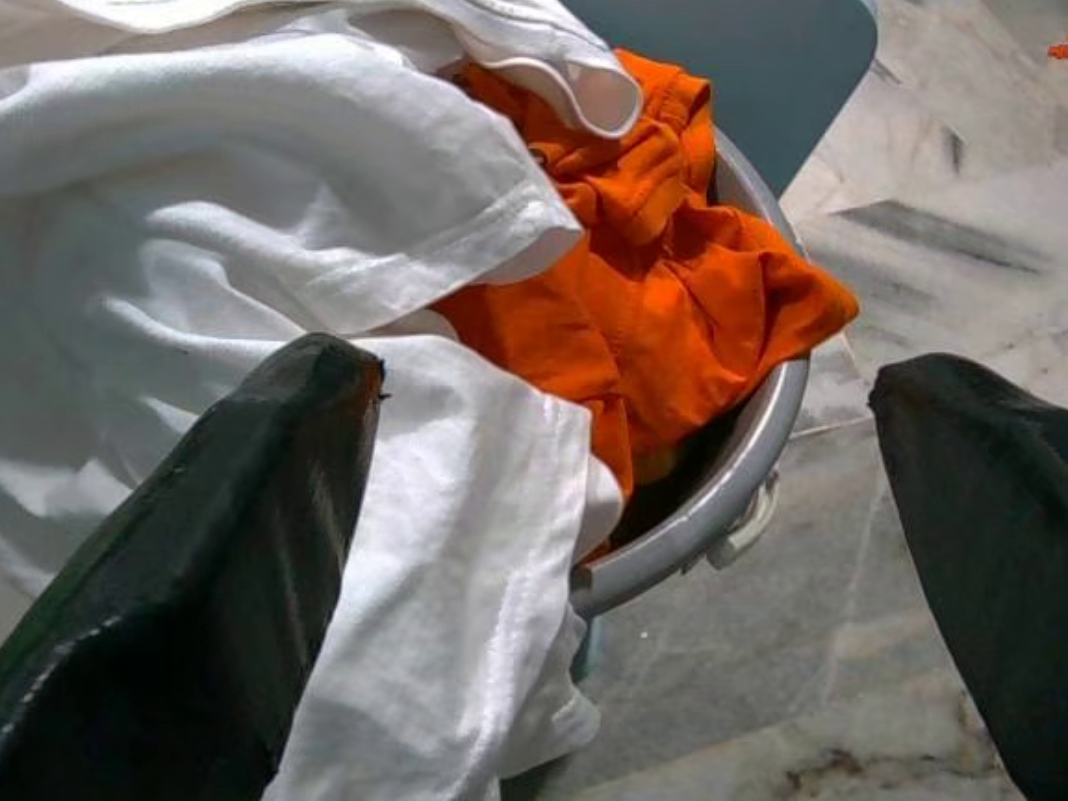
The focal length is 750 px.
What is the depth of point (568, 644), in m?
0.220
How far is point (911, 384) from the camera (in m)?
0.092
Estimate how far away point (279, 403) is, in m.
0.077
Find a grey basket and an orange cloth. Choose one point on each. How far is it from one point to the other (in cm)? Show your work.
Grey basket: at (724, 514), depth ≈ 27.1 cm
Orange cloth: at (673, 308), depth ≈ 32.4 cm
Gap in the image plane ≈ 7.8 cm
Depth gap = 32.4 - 27.1 = 5.3 cm
Distance = sqrt(gap in the image plane^2 + depth gap^2) = sqrt(7.8^2 + 5.3^2) = 9.4 cm
